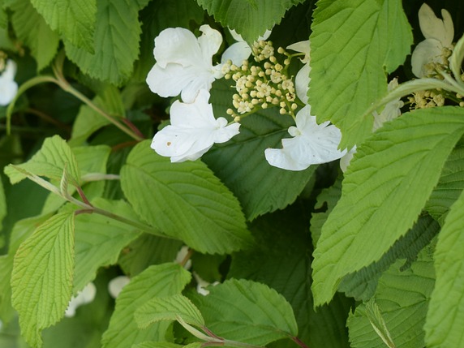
> what's the real distance the yellow-green bud cluster seen at (262,81) to the white flower seen at (191,131)
a. 2.7 in
b. 0.3 in
c. 1.3 in
d. 0.6 in
c.
> In this picture, how far from the camera is the yellow-green bud cluster seen at (262,81)?
a. 10.1 in
b. 22.3 in
c. 6.8 in
d. 15.0 in
b.
> How wide does the yellow-green bud cluster seen at (262,81) measure?
a. 1.2 in
b. 2.2 in
a.
> Jaw opening for the white flower seen at (191,131)?
a. 2.0 in
b. 3.3 in
c. 5.6 in
d. 1.2 in
d.
> depth from camera for the white flower seen at (191,131)
a. 10.3 in
b. 22.2 in
b.
